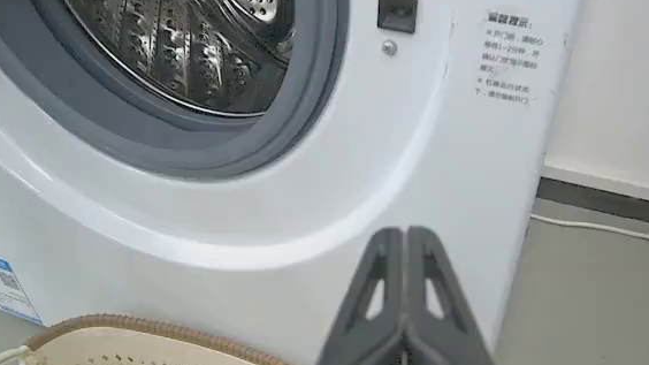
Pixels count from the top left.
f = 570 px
the point at 183,137 z distance from camera - 495 mm
the point at 516,1 distance from viewpoint - 271 mm
which nearer the point at 602,18 or the point at 305,74 - the point at 305,74
farther from viewpoint the point at 279,248 vs the point at 368,107 - the point at 279,248
estimated depth of the point at 291,344 - 514 mm
Euclidean the point at 305,74–the point at 516,1 - 144 mm
